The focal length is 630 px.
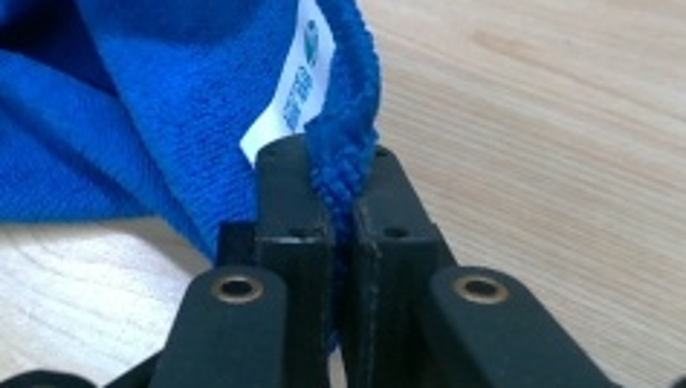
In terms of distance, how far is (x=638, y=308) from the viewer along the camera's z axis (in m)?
0.162

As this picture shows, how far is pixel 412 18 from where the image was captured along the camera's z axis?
8.64 inches

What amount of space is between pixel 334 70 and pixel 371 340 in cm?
4.3

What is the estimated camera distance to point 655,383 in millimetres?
152

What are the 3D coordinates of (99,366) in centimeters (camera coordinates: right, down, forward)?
(-5.9, 4.2, 15.0)

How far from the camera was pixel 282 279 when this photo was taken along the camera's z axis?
7.1 cm

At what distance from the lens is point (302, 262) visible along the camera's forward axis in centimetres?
7.7

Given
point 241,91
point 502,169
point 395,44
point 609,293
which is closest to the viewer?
point 241,91

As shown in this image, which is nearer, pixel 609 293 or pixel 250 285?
pixel 250 285

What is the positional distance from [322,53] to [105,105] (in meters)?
0.097

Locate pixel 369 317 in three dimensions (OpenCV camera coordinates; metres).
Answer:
(0.003, 0.015, 0.078)

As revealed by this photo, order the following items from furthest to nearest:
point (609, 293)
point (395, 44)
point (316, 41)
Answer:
point (395, 44) > point (609, 293) > point (316, 41)

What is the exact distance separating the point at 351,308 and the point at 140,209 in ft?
0.348

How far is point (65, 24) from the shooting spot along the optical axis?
191 millimetres

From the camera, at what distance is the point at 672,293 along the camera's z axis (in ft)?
0.537

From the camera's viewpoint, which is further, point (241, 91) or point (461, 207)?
point (461, 207)

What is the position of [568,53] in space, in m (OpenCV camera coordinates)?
(0.072, -0.046, 0.210)

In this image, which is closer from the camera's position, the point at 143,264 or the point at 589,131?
the point at 143,264

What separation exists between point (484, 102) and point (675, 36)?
70mm

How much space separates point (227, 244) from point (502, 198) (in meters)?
0.110

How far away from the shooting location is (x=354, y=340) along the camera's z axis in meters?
0.082

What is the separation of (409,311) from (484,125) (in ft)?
0.408

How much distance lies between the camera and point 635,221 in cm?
17.5
